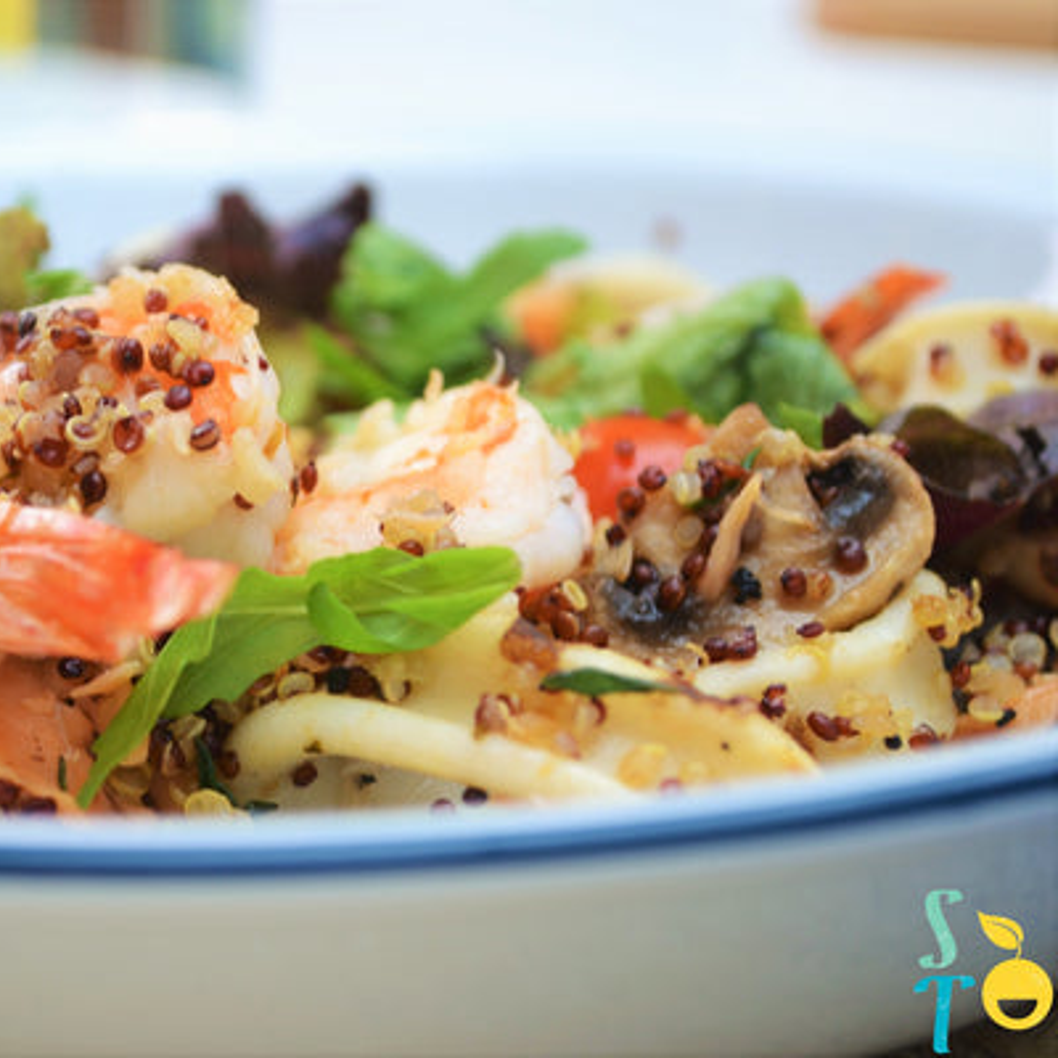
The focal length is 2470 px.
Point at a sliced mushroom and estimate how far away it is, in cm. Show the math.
Position in the image: (763, 546)
Endpoints: (583, 617), (924, 490)
Apparent span = √((924 − 583)² + (617 − 490)²) = 364 px
Actual span ≈ 4.0 cm
Distance = focal length × actual span ÷ apparent span = 2470 × 4.0 ÷ 364 = 27.1 cm
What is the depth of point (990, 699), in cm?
27.1
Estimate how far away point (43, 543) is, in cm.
23.3
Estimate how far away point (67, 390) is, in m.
0.26
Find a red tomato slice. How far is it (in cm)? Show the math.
Position in the image: (630, 453)
Endpoints: (580, 480), (696, 419)
Apparent span = √((696 − 580)² + (480 − 419)²) = 131 px
Actual span ≈ 1.6 cm
Distance = focal length × actual span ÷ apparent span = 2470 × 1.6 ÷ 131 = 30.2 cm
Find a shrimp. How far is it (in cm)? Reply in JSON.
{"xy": [83, 472], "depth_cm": 24.6}
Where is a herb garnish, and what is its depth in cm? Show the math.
Position in the image: (305, 622)
Endpoints: (93, 744), (506, 548)
Apparent span = √((506 − 93)² + (744 − 548)²) = 457 px
Actual span ≈ 4.6 cm
Distance = focal length × actual span ÷ apparent span = 2470 × 4.6 ÷ 457 = 24.9 cm
